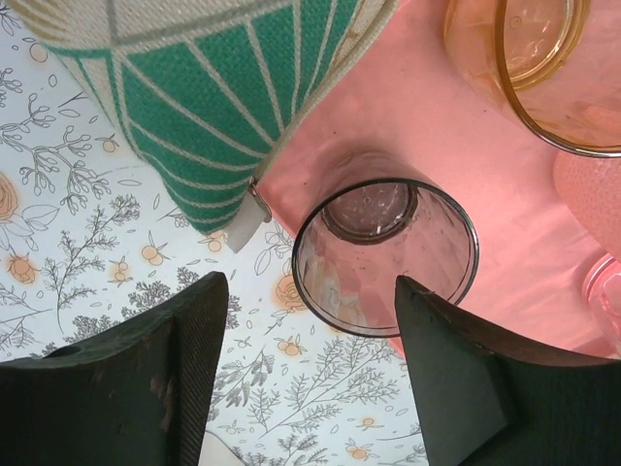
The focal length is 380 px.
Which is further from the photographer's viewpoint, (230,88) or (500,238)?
(500,238)

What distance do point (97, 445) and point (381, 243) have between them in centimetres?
18.8

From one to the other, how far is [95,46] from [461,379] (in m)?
0.116

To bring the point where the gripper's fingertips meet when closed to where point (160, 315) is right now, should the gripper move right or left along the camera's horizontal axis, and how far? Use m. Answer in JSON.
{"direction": "left", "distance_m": 0.039}

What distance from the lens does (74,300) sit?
0.873 ft

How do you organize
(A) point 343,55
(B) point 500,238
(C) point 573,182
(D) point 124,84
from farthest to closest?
(B) point 500,238, (C) point 573,182, (A) point 343,55, (D) point 124,84

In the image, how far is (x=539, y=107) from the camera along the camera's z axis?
0.641 feet

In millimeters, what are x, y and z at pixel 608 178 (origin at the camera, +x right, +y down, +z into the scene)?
(128, -24, 159)

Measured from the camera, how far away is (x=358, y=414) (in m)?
0.307

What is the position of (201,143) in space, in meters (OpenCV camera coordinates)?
(-0.031, -0.027, 0.112)

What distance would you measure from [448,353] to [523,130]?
6.35 inches

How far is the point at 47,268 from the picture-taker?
10.03 inches

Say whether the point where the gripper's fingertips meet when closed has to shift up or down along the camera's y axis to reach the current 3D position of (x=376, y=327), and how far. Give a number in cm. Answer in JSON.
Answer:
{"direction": "down", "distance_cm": 2.3}

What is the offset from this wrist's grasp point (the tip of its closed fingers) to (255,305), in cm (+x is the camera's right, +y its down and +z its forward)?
(-3.6, 3.1, 11.3)

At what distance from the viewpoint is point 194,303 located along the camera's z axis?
0.356ft

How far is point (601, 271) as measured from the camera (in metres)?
0.236

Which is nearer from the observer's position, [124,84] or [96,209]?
[124,84]

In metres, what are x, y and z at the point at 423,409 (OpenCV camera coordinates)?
(0.034, 0.051, 0.110)

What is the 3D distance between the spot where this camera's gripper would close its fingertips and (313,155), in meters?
0.087

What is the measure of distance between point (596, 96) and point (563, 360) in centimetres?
18.9

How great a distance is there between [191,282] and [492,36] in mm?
217

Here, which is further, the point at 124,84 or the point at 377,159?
the point at 377,159

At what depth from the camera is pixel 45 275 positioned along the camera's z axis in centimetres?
25.7

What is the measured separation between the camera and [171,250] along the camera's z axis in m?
0.246

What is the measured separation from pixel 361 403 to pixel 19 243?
27.1 cm

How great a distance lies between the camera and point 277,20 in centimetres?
9.2

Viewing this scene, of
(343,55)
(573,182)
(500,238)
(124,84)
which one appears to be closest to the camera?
(124,84)
